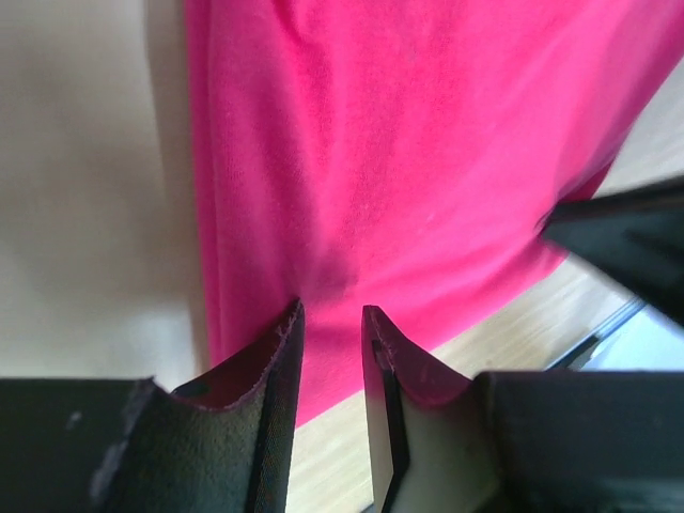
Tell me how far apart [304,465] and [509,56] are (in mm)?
225

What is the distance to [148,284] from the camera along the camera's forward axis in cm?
11.0

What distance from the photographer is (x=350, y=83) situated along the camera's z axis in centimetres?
11.0

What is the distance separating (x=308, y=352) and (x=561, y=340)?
0.396 metres

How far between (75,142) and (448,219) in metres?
0.128

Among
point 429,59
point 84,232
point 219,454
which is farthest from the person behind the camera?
point 429,59

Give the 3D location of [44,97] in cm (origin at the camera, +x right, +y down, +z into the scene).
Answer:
(-5.4, -2.9, 7.5)

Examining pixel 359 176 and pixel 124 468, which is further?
pixel 359 176

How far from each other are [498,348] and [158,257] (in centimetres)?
29.6

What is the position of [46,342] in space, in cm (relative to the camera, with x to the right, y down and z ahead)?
(-7.3, 2.1, 10.2)

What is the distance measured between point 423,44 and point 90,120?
85mm

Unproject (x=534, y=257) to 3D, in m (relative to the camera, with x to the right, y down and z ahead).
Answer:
(0.104, -0.001, 0.227)

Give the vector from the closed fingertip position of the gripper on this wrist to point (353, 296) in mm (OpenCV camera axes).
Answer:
(7, -4, 11)

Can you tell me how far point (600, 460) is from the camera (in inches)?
1.20

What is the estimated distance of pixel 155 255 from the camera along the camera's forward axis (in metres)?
0.107

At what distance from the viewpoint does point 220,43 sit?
0.283 feet

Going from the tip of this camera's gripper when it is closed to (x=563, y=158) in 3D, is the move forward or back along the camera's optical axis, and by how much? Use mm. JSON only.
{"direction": "forward", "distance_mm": 45}

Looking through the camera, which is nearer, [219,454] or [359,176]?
[219,454]

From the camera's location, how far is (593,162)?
0.212 meters

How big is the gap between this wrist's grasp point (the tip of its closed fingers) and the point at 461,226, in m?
0.067

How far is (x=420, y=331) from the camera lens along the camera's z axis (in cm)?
20.2

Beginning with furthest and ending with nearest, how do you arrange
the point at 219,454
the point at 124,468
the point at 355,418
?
the point at 355,418
the point at 219,454
the point at 124,468

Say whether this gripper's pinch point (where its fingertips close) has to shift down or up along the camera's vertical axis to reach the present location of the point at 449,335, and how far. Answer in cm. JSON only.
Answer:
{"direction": "down", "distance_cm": 2.1}

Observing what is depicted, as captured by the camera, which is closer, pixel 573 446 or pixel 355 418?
pixel 573 446

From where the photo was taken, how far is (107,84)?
3.13 inches

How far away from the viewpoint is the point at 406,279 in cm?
17.3

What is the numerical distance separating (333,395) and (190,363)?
0.073 meters
